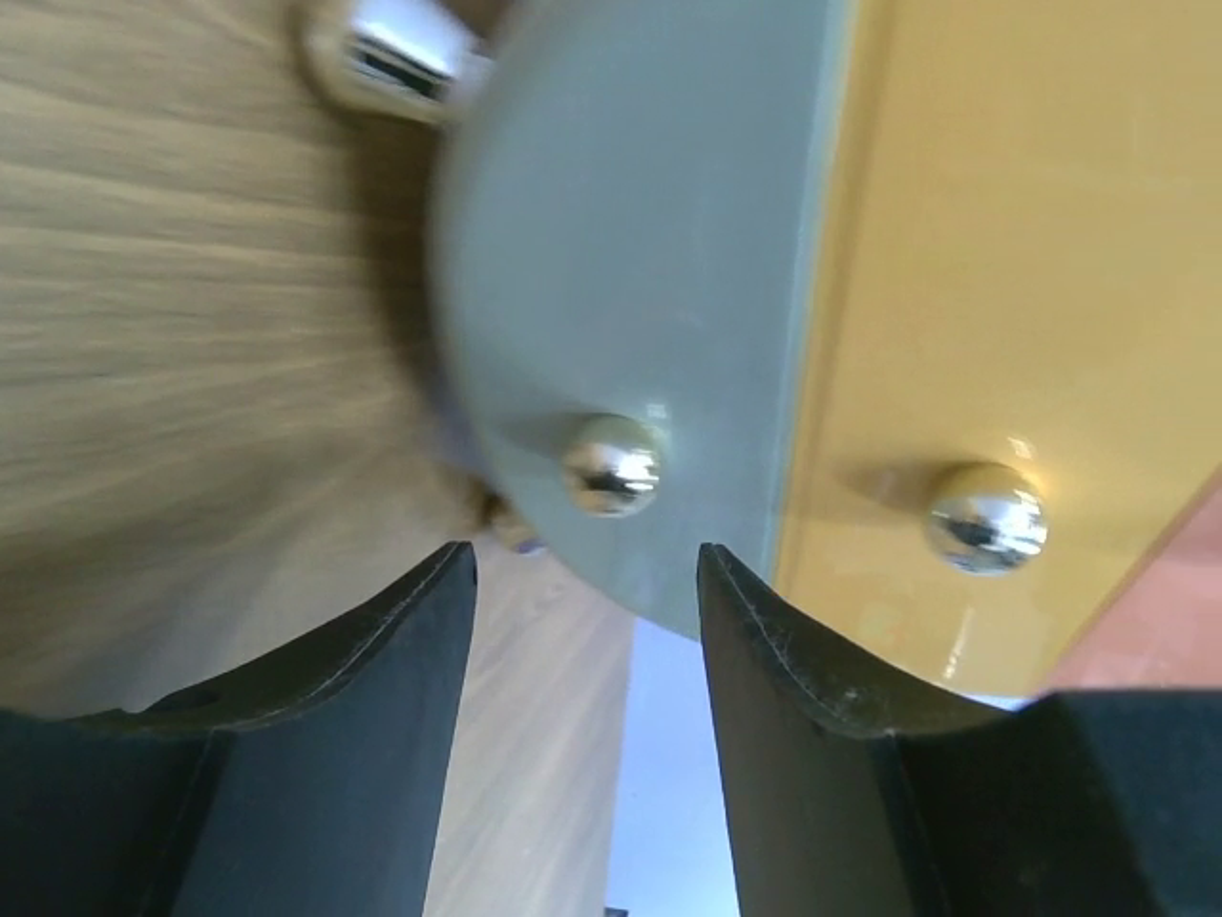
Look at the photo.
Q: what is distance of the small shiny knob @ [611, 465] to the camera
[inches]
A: 6 inches
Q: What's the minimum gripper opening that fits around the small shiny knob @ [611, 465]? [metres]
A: 0.02 metres
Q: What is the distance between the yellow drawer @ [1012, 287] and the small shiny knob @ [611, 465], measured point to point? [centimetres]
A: 8 centimetres
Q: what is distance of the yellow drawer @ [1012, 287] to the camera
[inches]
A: 5 inches
